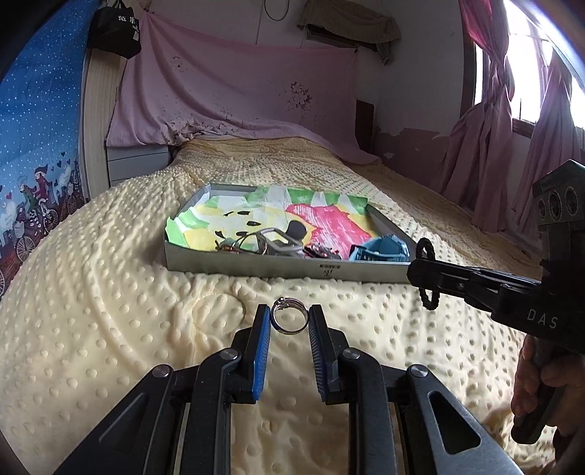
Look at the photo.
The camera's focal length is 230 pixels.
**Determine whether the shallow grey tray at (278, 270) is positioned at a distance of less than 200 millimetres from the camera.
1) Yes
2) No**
2) No

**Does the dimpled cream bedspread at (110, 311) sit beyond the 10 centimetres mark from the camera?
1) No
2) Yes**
2) Yes

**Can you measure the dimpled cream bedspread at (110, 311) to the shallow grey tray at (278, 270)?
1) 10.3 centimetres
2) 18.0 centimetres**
2) 18.0 centimetres

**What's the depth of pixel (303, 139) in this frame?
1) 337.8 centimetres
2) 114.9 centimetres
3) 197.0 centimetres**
2) 114.9 centimetres

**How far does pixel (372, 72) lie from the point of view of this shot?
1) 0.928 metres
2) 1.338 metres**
2) 1.338 metres

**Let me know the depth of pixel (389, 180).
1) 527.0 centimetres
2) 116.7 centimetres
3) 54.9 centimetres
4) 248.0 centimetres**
2) 116.7 centimetres

